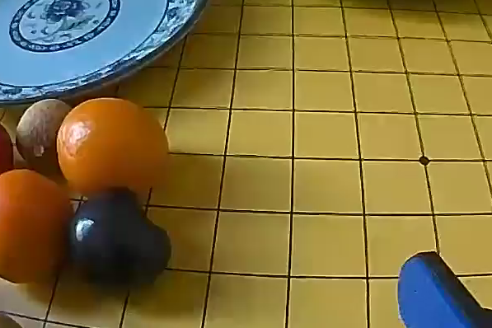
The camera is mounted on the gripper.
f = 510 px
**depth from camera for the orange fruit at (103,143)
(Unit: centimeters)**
about 14.8 cm

